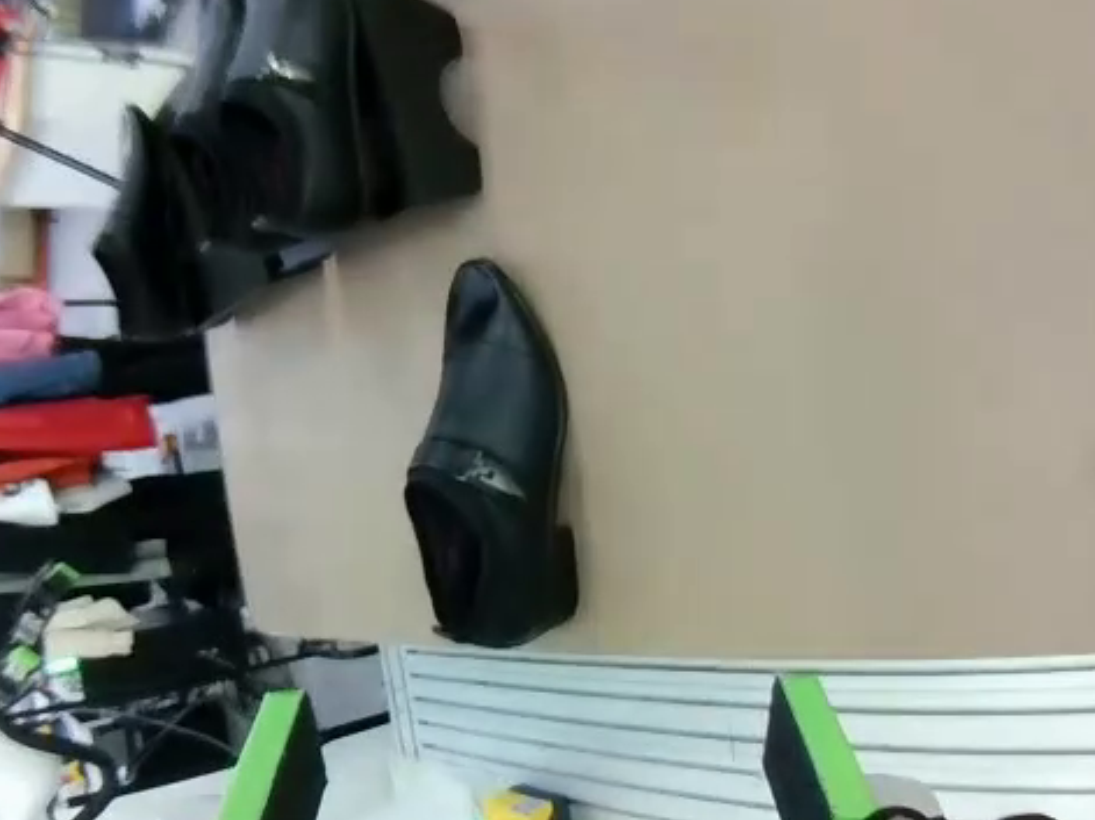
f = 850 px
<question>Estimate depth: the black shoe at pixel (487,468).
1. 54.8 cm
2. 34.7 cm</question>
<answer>1</answer>
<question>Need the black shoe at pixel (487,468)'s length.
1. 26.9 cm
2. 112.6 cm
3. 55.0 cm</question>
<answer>1</answer>
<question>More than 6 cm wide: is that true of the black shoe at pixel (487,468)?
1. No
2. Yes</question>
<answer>2</answer>
